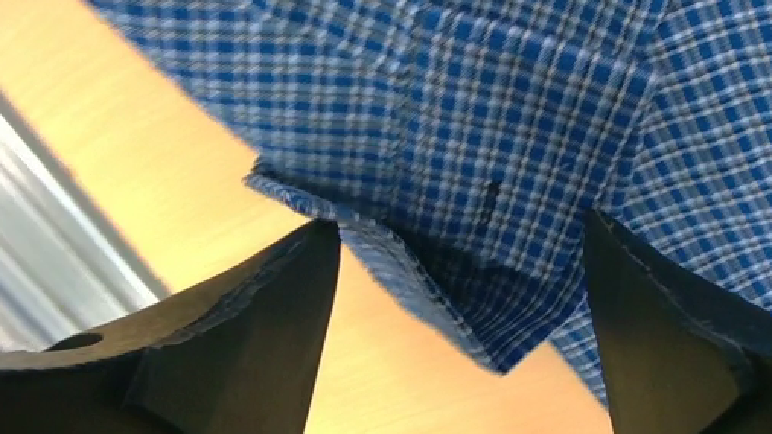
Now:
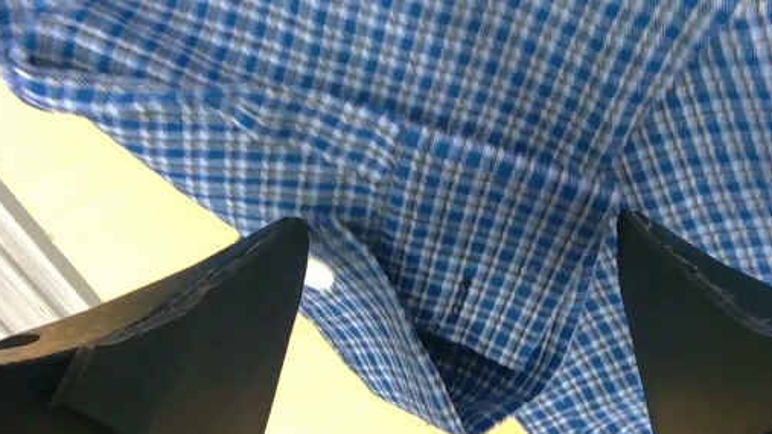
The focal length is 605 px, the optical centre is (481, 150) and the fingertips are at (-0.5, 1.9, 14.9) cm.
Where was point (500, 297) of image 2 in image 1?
[531, 202]
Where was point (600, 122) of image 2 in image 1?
out of view
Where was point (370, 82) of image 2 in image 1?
out of view
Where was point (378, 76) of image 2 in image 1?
out of view
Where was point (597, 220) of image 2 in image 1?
[633, 104]
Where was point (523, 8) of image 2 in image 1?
out of view
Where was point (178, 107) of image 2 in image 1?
out of view
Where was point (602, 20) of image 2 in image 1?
out of view
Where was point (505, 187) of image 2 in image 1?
[533, 72]
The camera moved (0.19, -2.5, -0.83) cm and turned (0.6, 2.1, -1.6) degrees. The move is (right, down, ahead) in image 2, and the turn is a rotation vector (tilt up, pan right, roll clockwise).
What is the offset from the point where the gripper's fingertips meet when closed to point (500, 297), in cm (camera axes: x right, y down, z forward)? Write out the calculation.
Same point in image 1: (531, 202)
Lens distortion: small
With the camera's turn undone = (531, 202) rotated by (-0.6, -2.1, 1.6) degrees = (507, 209)
Shift in y = 209 - 297 = -88 px
Pixels from centre = 209 - 150 = 59 px
Depth = (focal length · move down - pixels from centre · move ahead) / shift = (605 · (-2.5) - 59 · (-0.83)) / (-88) = (-1512.5 - (-48.97)) / (-88) = -1463.53 / (-88) = 16.6 cm
Right of the camera = (x - centre x) · depth / focal length = (500 - 481) · 16.6 / 605 = 0.5 cm
Down from the camera = (y - centre y) · depth / focal length = (297 - 150) · 16.6 / 605 = 4.0 cm
Offset = (right, down, depth) - fingertips = (0.5, 4.0, 16.6) - (-0.5, 1.9, 14.9) = (1.0, 2.1, 1.7) cm
Between the fingers? no
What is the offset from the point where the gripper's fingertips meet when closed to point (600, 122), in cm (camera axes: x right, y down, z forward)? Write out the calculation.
Same point in image 1: out of view, so can't triangulate
Estimated depth ≈ 14.6 cm
Right of the camera = (x - centre x) · depth / focal length = (600 - 481) · 14.6 / 605 = 2.9 cm
Down from the camera = (y - centre y) · depth / focal length = (122 - 150) · 14.6 / 605 = -0.7 cm
Offset = (right, down, depth) - fingertips = (2.9, -0.7, 14.6) - (-0.5, 1.9, 14.9) = (3.4, -2.6, -0.3) cm
Between the fingers? no
